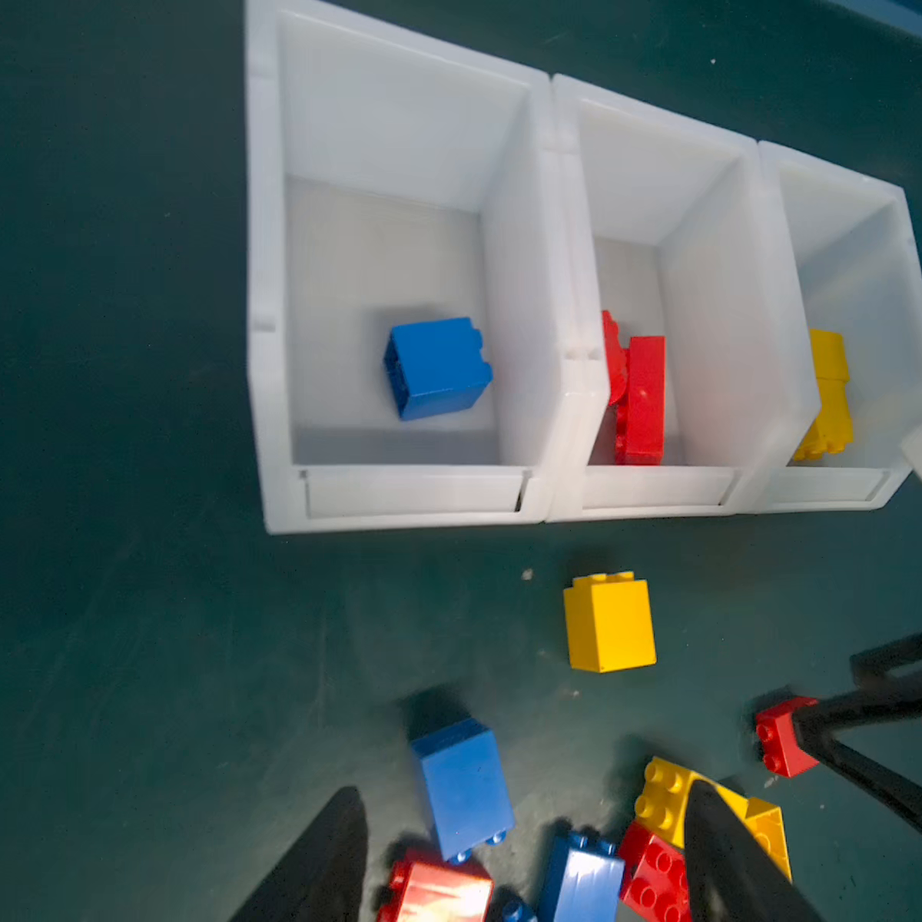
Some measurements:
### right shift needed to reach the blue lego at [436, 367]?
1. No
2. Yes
1

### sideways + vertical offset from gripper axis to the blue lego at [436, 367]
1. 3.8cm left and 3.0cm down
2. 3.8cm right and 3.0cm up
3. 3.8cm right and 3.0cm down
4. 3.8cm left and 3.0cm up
4

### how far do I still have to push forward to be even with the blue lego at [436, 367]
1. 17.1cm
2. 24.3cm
1

